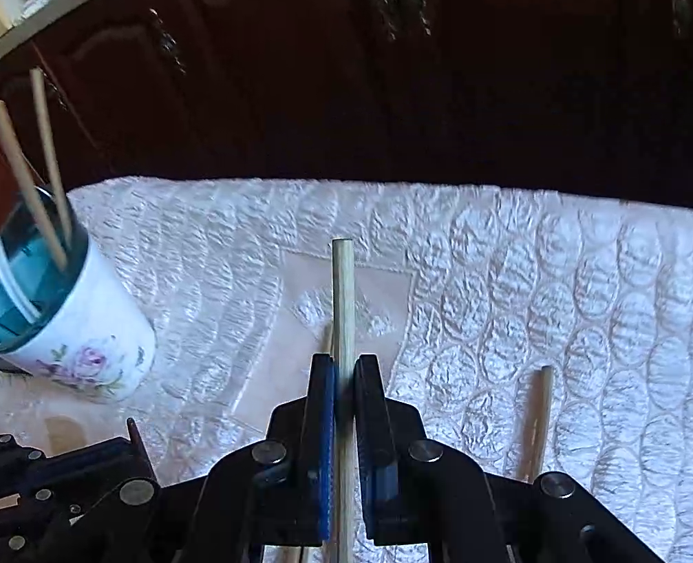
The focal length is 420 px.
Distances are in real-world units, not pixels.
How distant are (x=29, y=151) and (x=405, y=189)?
1.253 m

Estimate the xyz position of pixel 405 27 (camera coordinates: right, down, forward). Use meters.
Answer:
(0.089, -0.368, 0.538)

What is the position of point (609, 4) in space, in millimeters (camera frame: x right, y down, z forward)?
(366, -372, 407)

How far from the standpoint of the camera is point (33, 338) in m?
0.210

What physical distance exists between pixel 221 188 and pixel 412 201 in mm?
161

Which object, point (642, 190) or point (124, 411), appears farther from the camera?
point (642, 190)

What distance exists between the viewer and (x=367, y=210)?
0.945 feet

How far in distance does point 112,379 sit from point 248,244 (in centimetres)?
15.1

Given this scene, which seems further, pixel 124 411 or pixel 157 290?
pixel 157 290

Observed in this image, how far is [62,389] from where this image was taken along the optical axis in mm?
315

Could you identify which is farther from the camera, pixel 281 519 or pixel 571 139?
pixel 571 139

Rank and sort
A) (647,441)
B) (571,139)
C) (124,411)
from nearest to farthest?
(647,441) < (124,411) < (571,139)

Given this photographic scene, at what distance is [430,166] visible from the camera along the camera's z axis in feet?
2.428

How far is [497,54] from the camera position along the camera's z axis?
1.743 feet

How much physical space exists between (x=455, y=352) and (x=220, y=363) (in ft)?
0.540

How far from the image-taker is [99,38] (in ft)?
2.092

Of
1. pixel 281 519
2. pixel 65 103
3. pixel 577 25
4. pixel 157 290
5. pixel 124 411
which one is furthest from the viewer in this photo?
pixel 65 103

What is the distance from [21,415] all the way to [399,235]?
0.380 meters

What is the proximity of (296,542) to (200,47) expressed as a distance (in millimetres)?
768

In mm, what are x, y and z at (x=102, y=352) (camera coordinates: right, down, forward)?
(-171, 51, 261)

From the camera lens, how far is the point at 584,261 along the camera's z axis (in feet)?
0.767

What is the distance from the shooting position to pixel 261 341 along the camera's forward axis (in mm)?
299

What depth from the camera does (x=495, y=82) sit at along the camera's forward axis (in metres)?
0.570
